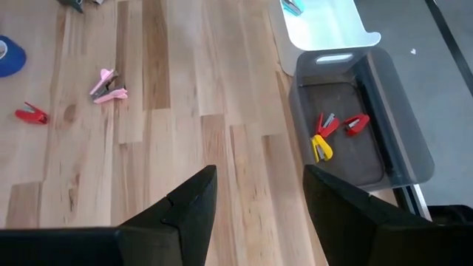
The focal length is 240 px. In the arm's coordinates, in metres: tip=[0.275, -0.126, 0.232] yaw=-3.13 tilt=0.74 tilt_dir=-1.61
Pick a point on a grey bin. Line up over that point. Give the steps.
Grey bin: at (347, 133)
Going straight down, the gripper lands at: (240, 211)
Offset right in the image: about 0.167 m
Offset up in the image: about 0.116 m
Image right, in the arm's axes = (cos(yaw), sin(yaw)) = (cos(-3.13), sin(-3.13)) = (-1.000, -0.012)
Image up, in the arm's axes = (-sin(yaw), cos(yaw)) = (0.012, -1.000)
Move = offset right * image right + offset up * image up = 0.167 * (-1.000, -0.012) + 0.116 * (0.012, -1.000) = (-0.166, -0.118) m
Target = tip + move = (0.275, -0.126) + (-0.166, -0.118) = (0.109, -0.244) m
Distance to move = sqrt((-0.166)^2 + (-0.118)^2) = 0.204 m
Lined up to begin with (within 0.02 m)? 0.204 >= 0.02, so no
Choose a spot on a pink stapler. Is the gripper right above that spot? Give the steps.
Pink stapler: at (111, 96)
Going straight down, the gripper lands at: (240, 211)
Offset right in the image: about -0.201 m
Offset up in the image: about 0.164 m
Image right, in the arm's axes = (cos(yaw), sin(yaw)) = (cos(-3.13), sin(-3.13)) = (-1.000, -0.012)
Image up, in the arm's axes = (-sin(yaw), cos(yaw)) = (0.012, -1.000)
Move = offset right * image right + offset up * image up = -0.201 * (-1.000, -0.012) + 0.164 * (0.012, -1.000) = (0.203, -0.162) m
Target = tip + move = (0.275, -0.126) + (0.203, -0.162) = (0.478, -0.288) m
Distance to move = sqrt(0.203^2 + (-0.162)^2) = 0.260 m
Lined up (within 0.02 m)? 0.260 >= 0.02, so no
